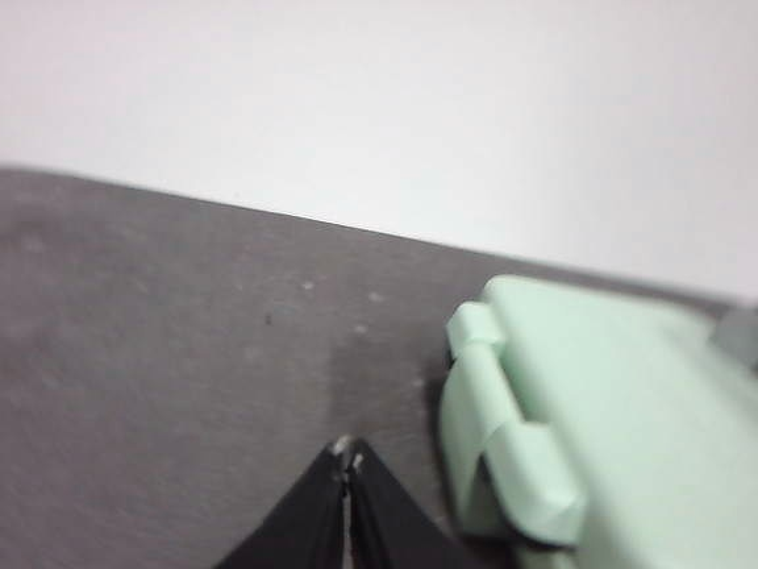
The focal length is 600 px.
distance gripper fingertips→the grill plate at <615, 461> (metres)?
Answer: 0.167 m
